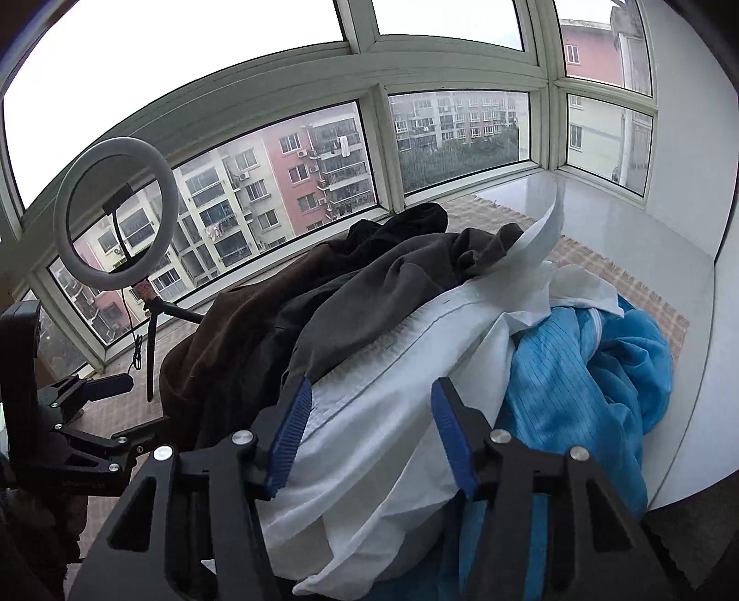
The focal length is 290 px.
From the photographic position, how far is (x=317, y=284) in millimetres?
314

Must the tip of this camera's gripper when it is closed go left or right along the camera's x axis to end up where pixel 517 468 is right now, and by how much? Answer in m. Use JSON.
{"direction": "right", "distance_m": 0.037}

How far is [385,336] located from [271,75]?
519 mm

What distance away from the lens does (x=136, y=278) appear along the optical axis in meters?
0.367

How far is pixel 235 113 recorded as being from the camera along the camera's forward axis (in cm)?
39.0

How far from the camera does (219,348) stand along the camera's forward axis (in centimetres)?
21.2

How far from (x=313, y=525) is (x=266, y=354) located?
14.3cm

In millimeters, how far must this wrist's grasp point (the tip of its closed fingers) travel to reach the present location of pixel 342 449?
51

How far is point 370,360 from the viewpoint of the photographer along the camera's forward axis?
18.9 centimetres

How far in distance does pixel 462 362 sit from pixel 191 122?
1.841ft

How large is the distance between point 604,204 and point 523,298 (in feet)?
2.534

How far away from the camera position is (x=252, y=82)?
367mm

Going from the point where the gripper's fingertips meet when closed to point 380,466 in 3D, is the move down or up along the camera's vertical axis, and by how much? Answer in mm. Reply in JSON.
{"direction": "down", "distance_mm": 52}

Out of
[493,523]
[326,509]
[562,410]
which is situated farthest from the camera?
[562,410]

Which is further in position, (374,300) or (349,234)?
(349,234)

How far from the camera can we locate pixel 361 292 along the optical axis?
0.237 meters

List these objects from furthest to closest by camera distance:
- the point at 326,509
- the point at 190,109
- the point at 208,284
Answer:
the point at 208,284
the point at 190,109
the point at 326,509

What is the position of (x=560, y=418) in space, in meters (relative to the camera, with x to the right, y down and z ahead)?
(0.142, 0.083, 0.165)

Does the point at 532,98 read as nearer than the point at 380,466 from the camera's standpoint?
No

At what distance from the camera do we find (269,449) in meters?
0.072

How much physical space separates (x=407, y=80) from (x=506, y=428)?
2.267ft

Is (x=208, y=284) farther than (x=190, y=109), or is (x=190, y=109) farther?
(x=208, y=284)

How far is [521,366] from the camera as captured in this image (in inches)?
8.13

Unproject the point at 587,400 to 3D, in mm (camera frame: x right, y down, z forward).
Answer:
(161, 69, 157)

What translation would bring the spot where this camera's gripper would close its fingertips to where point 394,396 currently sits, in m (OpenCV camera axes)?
(0.013, 0.016, 0.032)

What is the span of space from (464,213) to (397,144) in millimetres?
240

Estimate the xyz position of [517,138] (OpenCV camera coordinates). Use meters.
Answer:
(0.552, -0.629, 0.820)
